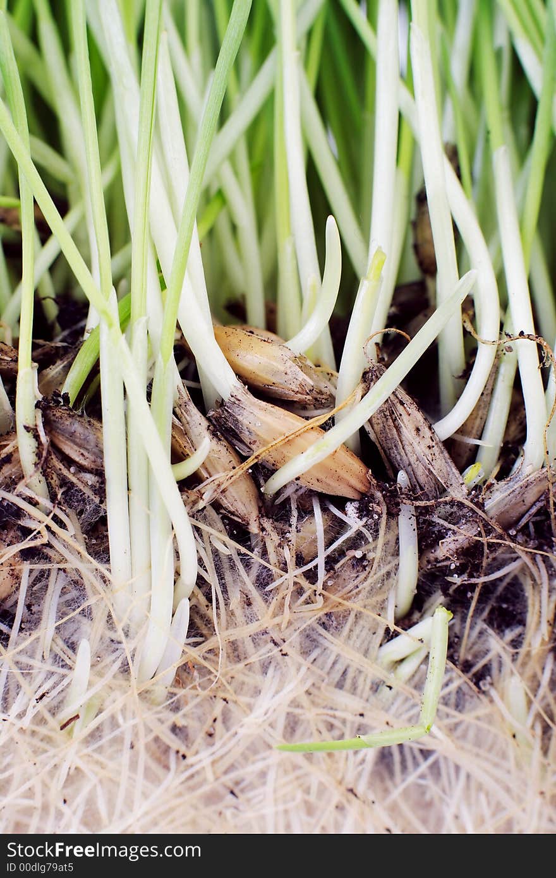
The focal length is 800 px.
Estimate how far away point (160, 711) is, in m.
0.045
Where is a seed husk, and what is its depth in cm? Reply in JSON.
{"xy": [281, 448], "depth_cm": 4.4}
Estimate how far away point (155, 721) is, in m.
0.045
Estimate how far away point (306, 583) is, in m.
0.046
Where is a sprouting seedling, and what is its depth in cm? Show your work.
Location: (375, 390)
Edges: (271, 493), (475, 272)
Apparent size = √((475 − 271)² + (493 − 272)²) = 301 px
Real size ≈ 1.6 cm
Distance = focal length × real size ÷ apparent size = 800 × 1.6 ÷ 301 = 4.3 cm
